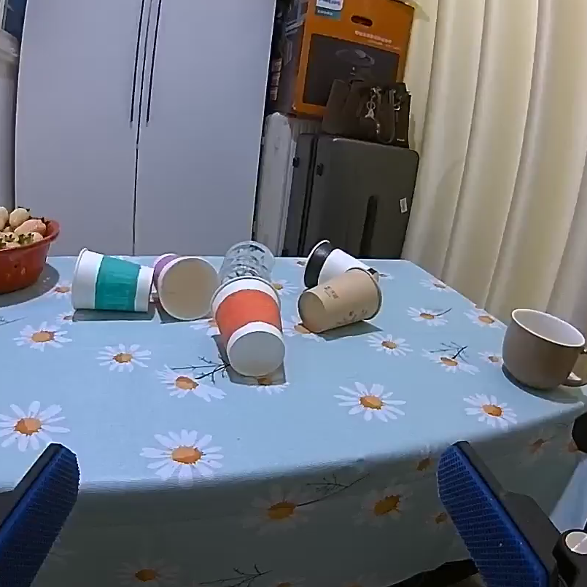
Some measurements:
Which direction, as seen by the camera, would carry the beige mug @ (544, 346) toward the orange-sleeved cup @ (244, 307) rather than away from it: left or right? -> Left.
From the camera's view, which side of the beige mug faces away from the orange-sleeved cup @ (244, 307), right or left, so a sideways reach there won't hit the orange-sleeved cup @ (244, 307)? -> Right.
